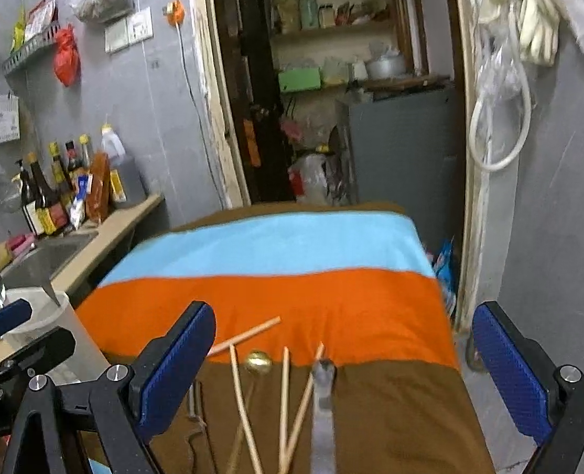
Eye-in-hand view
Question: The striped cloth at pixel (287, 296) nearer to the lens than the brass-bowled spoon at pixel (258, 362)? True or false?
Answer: false

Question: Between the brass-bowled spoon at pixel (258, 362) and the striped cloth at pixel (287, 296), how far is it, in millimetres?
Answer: About 114 millimetres.

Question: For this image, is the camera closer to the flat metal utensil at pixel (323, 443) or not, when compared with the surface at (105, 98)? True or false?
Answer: true

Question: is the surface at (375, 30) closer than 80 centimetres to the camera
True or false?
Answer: false

